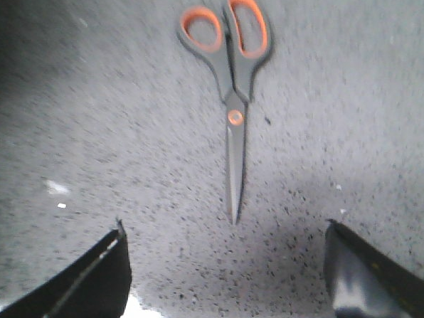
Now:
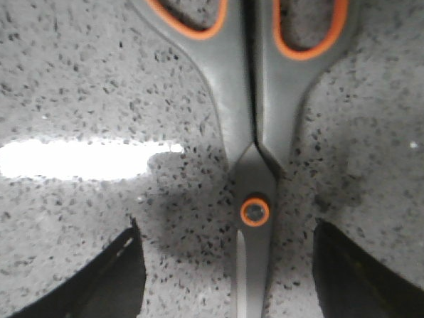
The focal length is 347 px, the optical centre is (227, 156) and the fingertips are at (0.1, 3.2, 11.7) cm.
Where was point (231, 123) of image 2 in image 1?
[223, 80]
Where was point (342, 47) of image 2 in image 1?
[267, 52]
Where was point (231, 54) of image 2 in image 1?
[222, 55]
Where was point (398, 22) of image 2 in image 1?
[289, 49]
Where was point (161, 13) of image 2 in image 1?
[192, 40]
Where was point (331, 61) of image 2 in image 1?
[263, 58]
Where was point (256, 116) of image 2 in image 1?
[234, 78]
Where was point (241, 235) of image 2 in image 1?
[229, 129]
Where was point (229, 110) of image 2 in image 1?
[222, 74]
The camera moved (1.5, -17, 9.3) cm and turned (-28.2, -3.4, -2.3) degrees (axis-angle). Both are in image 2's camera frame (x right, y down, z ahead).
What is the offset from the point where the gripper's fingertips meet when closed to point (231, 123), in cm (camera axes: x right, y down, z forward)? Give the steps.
Same point in image 1: (223, 80)
Lens distortion: small
Without the rotation = (223, 80) rotated by (28.2, 3.4, 2.3) degrees = (254, -141)
Shift in y = -141 - 123 = -264 px
Pixels from centre = -141 - 156 = -297 px
Depth = (focal length * move down - pixels from centre * move ahead) / shift = (347 * (-17) - (-297) * 9.3) / (-264) = (-5899 - (-2762.1)) / (-264) = -3136.9 / (-264) = 11.9 cm
Right of the camera = (x - centre x) * depth / focal length = (231 - 227) * 11.9 / 347 = 0.1 cm
Down from the camera = (y - centre y) * depth / focal length = (123 - 156) * 11.9 / 347 = -1.1 cm
From the fingertips = (right, down, depth) - fingertips = (0.1, -1.1, 11.9) - (0.1, 3.2, 11.7) = (0.0, -4.3, 0.2) cm
If I closed now, would that point be between the fingertips? no
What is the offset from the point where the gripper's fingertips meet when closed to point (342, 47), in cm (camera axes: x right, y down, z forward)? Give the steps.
Same point in image 1: (267, 52)
Lens distortion: small
Without the rotation = (267, 52) rotated by (28.2, 3.4, 2.3) degrees = (316, -189)
Shift in y = -189 - 47 = -236 px
Pixels from centre = -189 - 156 = -345 px
Depth = (focal length * move down - pixels from centre * move ahead) / shift = (347 * (-17) - (-345) * 9.3) / (-236) = (-5899 - (-3208.5)) / (-236) = -2690.5 / (-236) = 11.4 cm
Right of the camera = (x - centre x) * depth / focal length = (342 - 227) * 11.4 / 347 = 3.8 cm
Down from the camera = (y - centre y) * depth / focal length = (47 - 156) * 11.4 / 347 = -3.6 cm
From the fingertips = (right, down, depth) - fingertips = (3.8, -3.6, 11.4) - (0.1, 3.2, 11.7) = (3.7, -6.8, -0.3) cm
If I closed now, would that point be between the fingertips? no
